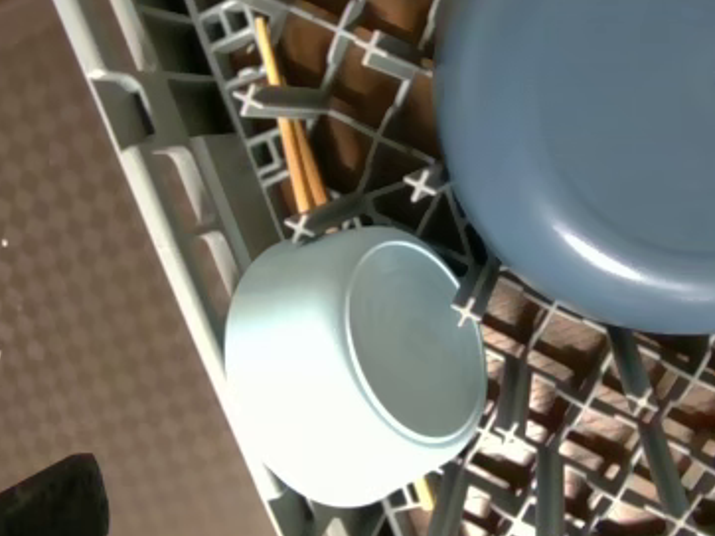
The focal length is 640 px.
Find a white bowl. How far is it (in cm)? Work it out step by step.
Pixel: (356, 360)
Endpoints: (332, 233), (377, 499)
Span in pixels = sqrt((377 - 332)^2 + (499 - 233)^2) = 270 px
Physical span: about 10.3 cm
Depth = focal length * physical span / span in pixels = 640 * 10.3 / 270 = 24.4 cm
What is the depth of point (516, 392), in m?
0.290
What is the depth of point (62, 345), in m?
0.398
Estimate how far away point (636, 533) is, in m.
0.345
